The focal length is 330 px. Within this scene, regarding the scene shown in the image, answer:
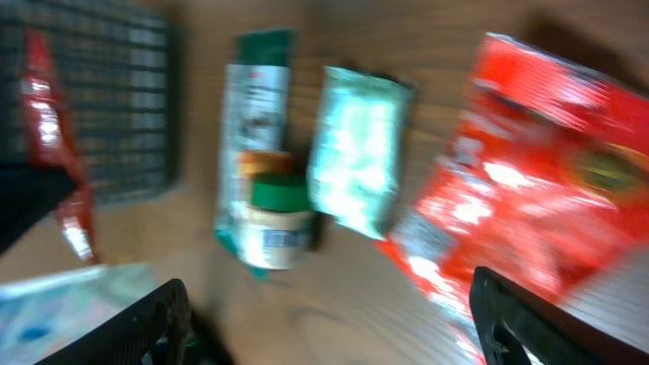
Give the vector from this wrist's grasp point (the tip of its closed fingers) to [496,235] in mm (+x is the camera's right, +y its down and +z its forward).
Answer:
(93, -6, 79)

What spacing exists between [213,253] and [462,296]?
461 millimetres

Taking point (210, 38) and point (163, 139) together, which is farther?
point (163, 139)

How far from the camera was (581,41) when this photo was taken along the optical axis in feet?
0.541

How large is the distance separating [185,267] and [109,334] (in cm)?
68.5

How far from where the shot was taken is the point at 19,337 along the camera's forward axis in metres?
0.878

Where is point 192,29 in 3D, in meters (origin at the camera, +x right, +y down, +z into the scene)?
(-0.225, -0.263, 0.568)

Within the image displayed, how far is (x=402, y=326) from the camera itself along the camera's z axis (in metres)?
0.264

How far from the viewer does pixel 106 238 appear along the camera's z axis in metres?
0.962

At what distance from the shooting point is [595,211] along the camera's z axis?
5.66 inches

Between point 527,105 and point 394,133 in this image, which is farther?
point 394,133

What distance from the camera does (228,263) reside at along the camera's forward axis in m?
0.516

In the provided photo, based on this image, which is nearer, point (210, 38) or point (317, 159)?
point (317, 159)

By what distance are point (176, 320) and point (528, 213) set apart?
16.0cm

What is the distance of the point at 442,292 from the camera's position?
19.3 cm

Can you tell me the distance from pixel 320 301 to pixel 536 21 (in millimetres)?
294

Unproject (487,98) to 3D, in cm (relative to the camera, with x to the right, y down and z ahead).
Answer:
(8.8, -4.4, 17.5)

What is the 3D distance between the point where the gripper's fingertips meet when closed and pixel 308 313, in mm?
288

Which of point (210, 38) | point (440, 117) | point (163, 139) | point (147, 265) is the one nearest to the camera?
point (440, 117)

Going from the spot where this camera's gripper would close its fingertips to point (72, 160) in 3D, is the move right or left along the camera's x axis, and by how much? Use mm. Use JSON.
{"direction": "left", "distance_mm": 148}

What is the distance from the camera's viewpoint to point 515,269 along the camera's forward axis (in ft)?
0.556

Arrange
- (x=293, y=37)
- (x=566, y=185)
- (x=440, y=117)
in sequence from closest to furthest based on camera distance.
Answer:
(x=566, y=185) < (x=440, y=117) < (x=293, y=37)

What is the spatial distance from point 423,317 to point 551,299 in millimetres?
104

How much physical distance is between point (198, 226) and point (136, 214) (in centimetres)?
52.1

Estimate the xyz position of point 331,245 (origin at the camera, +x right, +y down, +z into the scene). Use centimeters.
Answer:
(0.9, 6.4, 32.4)

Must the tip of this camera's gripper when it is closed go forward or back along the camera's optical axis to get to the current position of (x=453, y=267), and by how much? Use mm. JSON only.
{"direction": "forward", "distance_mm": 94}

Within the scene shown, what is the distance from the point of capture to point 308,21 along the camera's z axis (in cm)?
32.7
